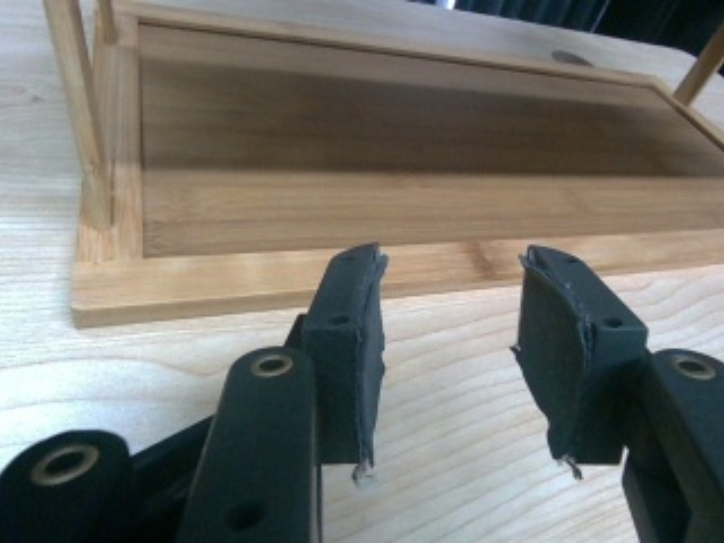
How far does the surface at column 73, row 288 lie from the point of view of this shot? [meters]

0.164

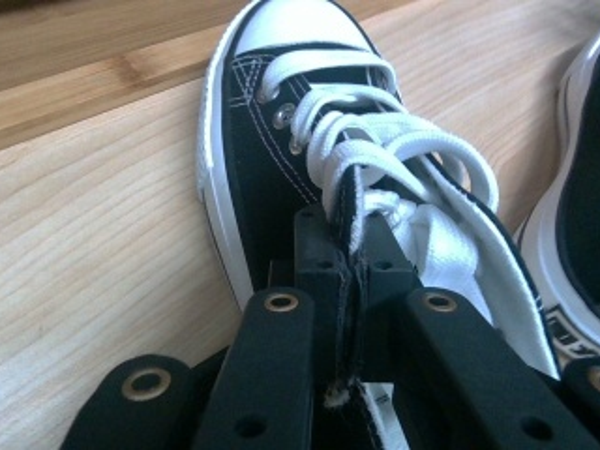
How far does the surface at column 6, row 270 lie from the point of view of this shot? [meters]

0.141

